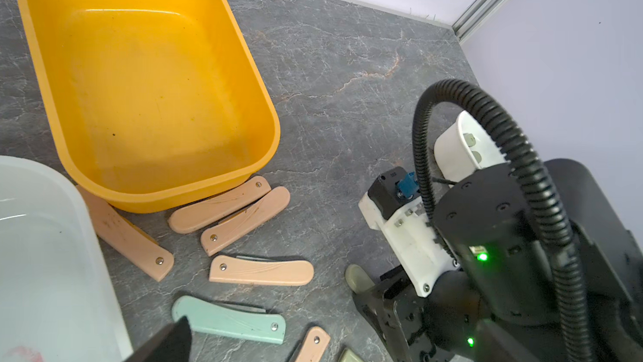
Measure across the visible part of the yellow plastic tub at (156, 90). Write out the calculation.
Real size ≈ 17.0 cm
Edges: (41, 92), (242, 36)
Apparent size = √((242 - 41)² + (92 - 36)²) = 209 px
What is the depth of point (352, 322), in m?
0.304
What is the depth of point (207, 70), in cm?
34.0
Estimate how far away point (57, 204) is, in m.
0.208
